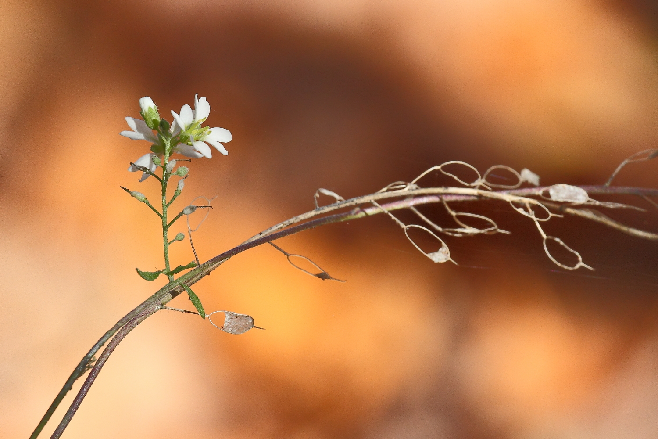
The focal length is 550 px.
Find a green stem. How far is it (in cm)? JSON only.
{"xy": [164, 209], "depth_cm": 7.9}
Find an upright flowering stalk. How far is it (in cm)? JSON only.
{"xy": [161, 159], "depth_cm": 8.7}
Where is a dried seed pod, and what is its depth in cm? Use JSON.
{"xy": [234, 322], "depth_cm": 8.2}
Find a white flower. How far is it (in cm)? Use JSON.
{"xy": [197, 131], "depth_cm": 8.1}
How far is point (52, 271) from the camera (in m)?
0.11
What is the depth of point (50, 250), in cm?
11.4
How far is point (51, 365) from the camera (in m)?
0.11
